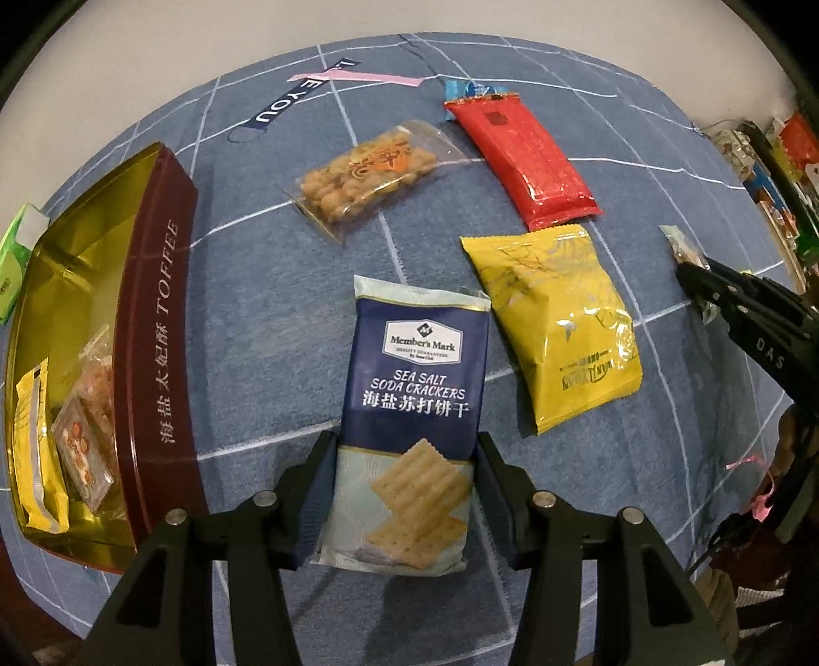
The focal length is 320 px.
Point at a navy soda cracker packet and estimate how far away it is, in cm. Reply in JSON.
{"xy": [399, 512], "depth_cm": 9.9}
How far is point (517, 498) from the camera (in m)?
0.076
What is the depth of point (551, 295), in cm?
11.8
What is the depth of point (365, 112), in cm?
18.0
